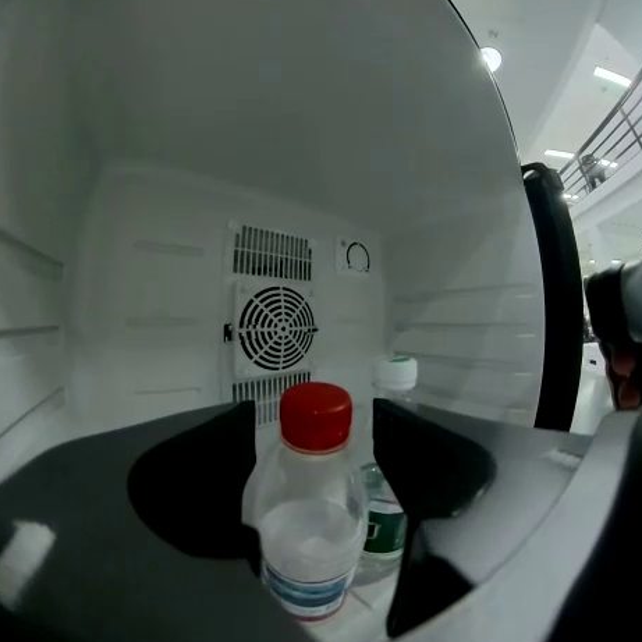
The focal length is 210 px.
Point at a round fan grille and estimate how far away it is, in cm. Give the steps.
Pixel: (277, 327)
Edges: (257, 365), (295, 291)
Span in pixels = √((295 − 257)² + (365 − 291)²) = 83 px
Actual span ≈ 8.0 cm
Depth = focal length × actual span ÷ span in pixels = 210 × 8.0 ÷ 83 = 20.2 cm
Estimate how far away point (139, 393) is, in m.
0.127
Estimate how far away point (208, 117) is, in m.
0.098
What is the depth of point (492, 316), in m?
0.192
